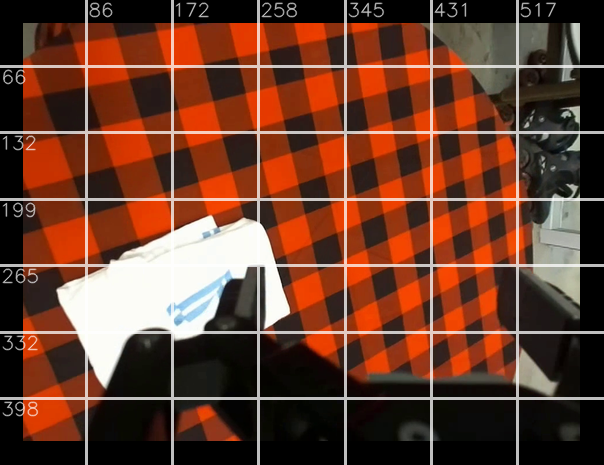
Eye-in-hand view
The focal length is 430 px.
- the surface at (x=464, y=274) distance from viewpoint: 0.678 m.
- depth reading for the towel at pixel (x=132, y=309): 0.456 m.
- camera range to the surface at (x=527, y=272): 0.149 m.
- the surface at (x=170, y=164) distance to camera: 0.458 m.
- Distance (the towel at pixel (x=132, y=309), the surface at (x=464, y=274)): 0.494 m.
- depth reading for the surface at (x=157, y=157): 0.452 m.
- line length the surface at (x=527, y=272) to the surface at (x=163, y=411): 0.126 m.
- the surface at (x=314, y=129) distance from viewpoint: 0.528 m.
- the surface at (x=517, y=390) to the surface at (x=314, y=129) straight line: 0.464 m.
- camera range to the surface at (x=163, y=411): 0.088 m.
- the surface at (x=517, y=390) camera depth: 0.095 m.
